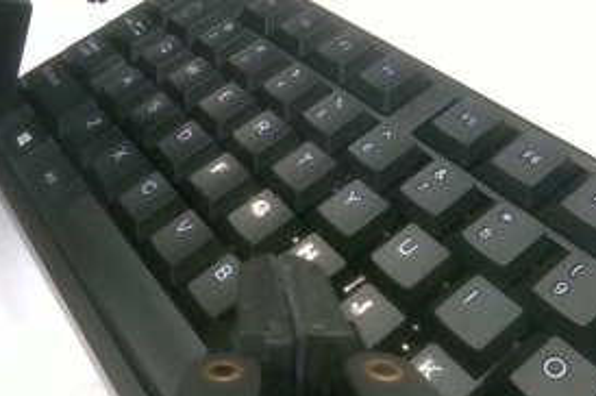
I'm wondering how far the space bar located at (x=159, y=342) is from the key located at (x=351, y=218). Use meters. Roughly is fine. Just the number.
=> 0.06
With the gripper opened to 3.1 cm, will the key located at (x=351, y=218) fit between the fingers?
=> yes
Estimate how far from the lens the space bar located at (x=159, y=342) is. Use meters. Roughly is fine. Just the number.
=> 0.11
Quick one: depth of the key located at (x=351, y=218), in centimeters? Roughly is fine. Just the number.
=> 12
